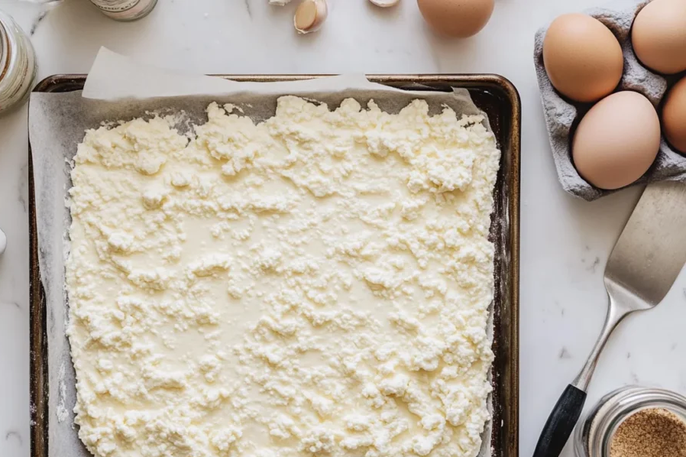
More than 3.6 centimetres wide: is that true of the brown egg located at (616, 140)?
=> yes
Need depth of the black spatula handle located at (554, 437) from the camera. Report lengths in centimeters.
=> 65.3
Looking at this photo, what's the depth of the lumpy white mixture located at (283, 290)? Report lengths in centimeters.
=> 65.7
